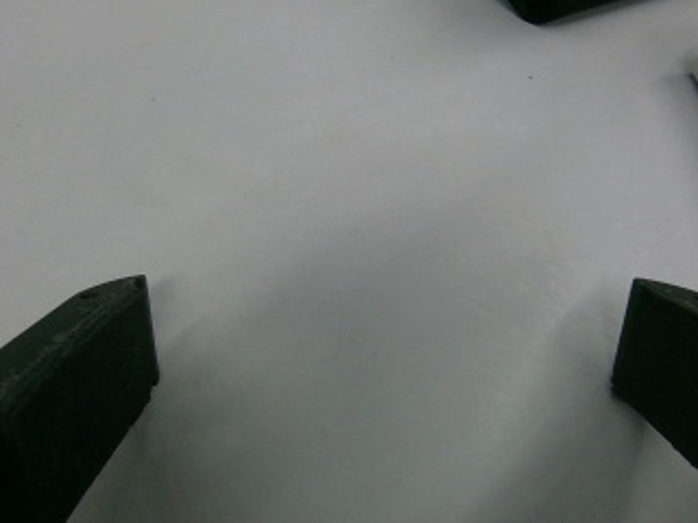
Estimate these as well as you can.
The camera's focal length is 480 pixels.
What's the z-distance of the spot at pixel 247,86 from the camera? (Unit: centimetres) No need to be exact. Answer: 13 centimetres
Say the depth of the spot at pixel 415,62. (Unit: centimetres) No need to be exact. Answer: 14 centimetres
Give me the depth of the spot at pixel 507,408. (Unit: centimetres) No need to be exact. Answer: 10 centimetres
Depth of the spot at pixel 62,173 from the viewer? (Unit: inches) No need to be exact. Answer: 5 inches
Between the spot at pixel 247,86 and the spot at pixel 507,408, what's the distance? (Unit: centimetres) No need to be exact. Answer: 11 centimetres
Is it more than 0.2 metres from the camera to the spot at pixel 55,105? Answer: no
